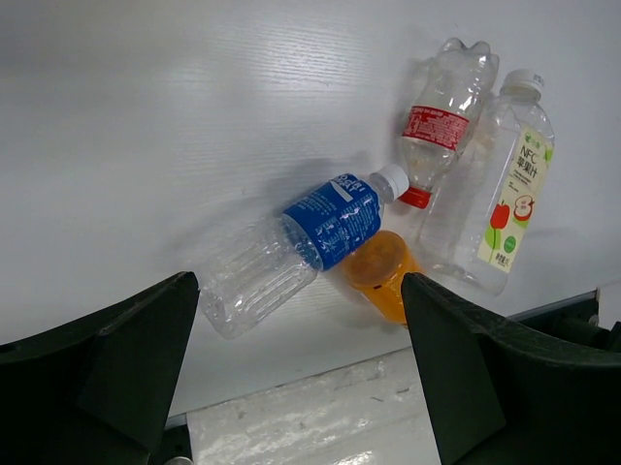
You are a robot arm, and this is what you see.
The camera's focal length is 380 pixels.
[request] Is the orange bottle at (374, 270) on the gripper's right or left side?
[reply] Right
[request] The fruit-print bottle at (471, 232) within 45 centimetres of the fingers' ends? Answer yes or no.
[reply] Yes
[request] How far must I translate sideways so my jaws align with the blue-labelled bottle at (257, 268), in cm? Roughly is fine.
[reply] 4 centimetres left
